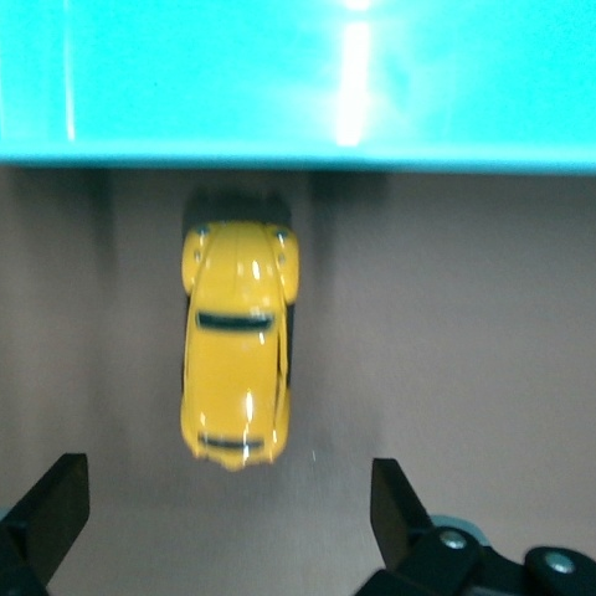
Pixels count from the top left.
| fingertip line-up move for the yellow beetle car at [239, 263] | 0.002 meters right, 0.075 meters up. |
